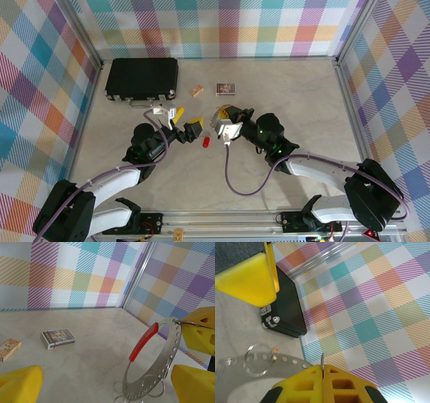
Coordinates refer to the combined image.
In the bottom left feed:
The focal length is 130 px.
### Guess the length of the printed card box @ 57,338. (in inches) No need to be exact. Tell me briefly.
close to 4 in

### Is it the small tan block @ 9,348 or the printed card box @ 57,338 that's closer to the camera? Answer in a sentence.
The small tan block is nearer the lens.

